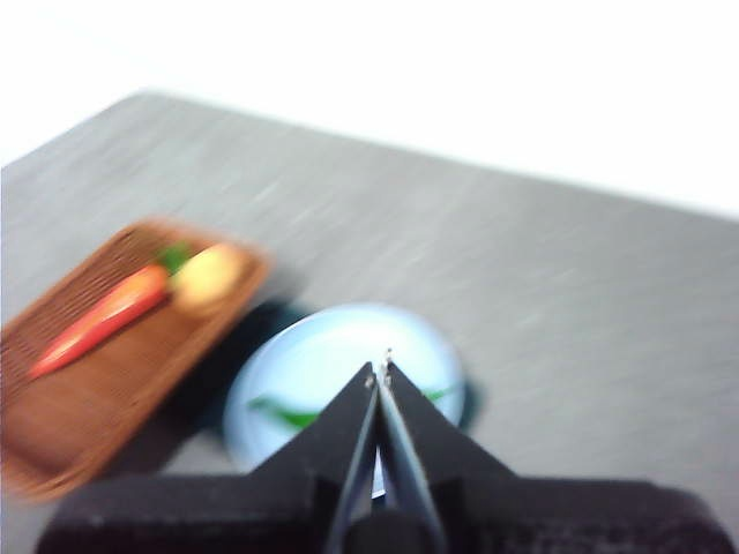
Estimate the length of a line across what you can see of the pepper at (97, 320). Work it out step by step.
True size ~ 3.1 cm
Edge pixels: (90, 310), (107, 336)
Size in pixels = sqrt((107 - 90)**2 + (336 - 310)**2) = 31 px
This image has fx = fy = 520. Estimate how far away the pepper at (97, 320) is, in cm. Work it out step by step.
Depth = focal length * true size / size in pixels = 520 * 3.1 / 31 = 52.0 cm
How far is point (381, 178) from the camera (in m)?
0.751
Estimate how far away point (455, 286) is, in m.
0.596
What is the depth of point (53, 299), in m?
0.529
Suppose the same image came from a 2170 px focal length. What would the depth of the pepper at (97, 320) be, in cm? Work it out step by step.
Depth = focal length * true size / size in pixels = 2170 * 3.1 / 31 = 217.0 cm
